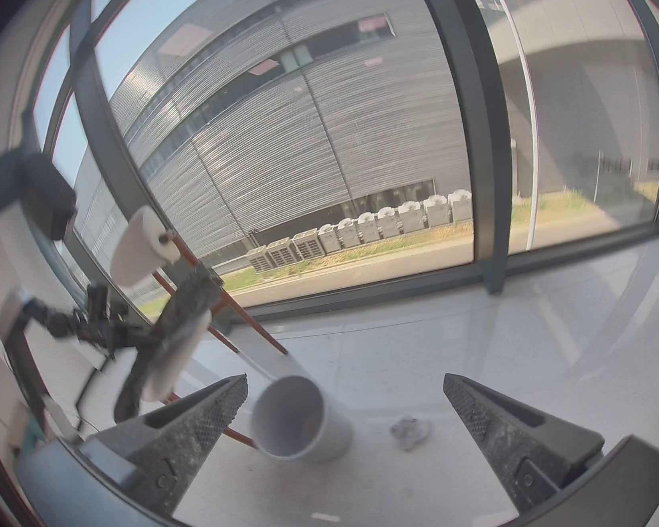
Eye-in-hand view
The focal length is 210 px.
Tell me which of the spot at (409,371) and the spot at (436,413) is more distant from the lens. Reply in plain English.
The spot at (409,371) lies farther out.
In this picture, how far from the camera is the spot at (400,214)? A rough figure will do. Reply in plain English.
787 mm.
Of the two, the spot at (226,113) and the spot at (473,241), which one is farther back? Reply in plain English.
The spot at (473,241), it's more distant.
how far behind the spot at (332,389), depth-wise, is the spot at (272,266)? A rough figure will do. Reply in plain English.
The gap is 403 mm.
